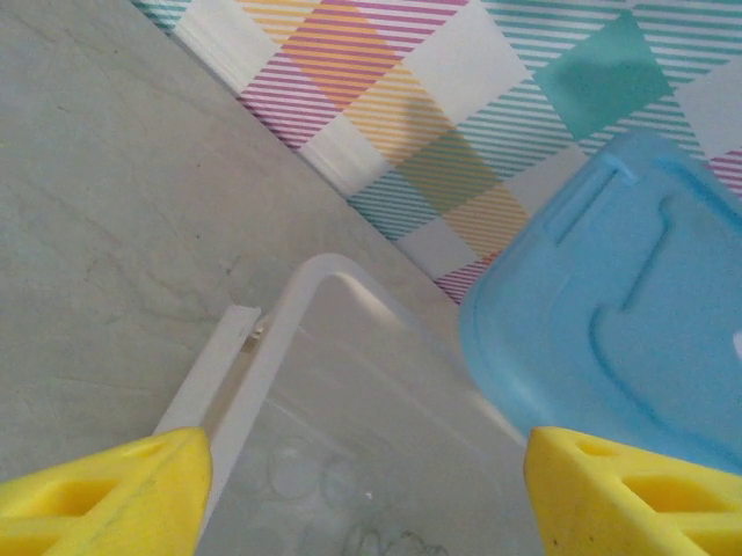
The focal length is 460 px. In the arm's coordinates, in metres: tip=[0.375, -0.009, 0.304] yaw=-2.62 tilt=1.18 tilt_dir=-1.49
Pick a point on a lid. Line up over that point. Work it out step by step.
Lid: pixel (601, 327)
Spot straight below the gripper: (25, 516)
Gap right in the picture ≈ 0.138 m
Gap up in the picture ≈ 0.067 m
Picture right, in the arm's axes = (cos(yaw), sin(yaw)) = (cos(-2.62), sin(-2.62)) = (-0.867, -0.498)
Picture up, in the arm's axes = (-sin(yaw), cos(yaw)) = (0.498, -0.867)
Move = gap right × picture right + gap up × picture up = 0.138 × (-0.867, -0.498) + 0.067 × (0.498, -0.867) = (-0.086, -0.127) m
Goal = tip + move = (0.375, -0.009) + (-0.086, -0.127) = (0.289, -0.136) m
Length of the move = √((-0.086)² + (-0.127)²) = 0.153 m
Lined up before moving (within 0.02 m)? 0.153 ≥ 0.02, so no
